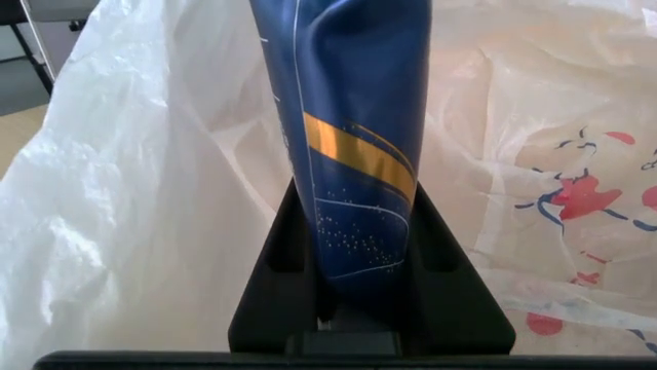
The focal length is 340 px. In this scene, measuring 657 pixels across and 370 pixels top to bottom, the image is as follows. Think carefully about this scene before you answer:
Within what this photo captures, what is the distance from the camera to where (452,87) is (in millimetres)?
217

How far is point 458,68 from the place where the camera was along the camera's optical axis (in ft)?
0.690

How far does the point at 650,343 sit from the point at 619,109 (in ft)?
0.395

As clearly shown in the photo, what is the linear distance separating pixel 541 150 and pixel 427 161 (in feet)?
0.232

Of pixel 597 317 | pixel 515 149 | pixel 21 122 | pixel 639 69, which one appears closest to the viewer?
pixel 597 317

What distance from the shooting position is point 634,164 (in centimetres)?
17.8

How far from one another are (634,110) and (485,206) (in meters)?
0.090

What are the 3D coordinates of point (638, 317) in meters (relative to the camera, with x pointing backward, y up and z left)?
(-0.130, -0.050, -0.122)

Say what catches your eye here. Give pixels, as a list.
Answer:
- blue pouch [349, 135]

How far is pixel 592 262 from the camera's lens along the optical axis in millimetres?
152

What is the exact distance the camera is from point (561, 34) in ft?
0.563

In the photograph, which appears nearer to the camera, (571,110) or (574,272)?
(574,272)

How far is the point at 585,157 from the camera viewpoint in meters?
0.191

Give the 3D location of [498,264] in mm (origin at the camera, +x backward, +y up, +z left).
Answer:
(-160, -37, -83)

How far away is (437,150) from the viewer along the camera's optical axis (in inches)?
8.22

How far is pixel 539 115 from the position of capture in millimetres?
204

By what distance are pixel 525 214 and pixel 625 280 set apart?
5.0 cm

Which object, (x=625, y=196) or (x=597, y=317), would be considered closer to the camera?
(x=597, y=317)
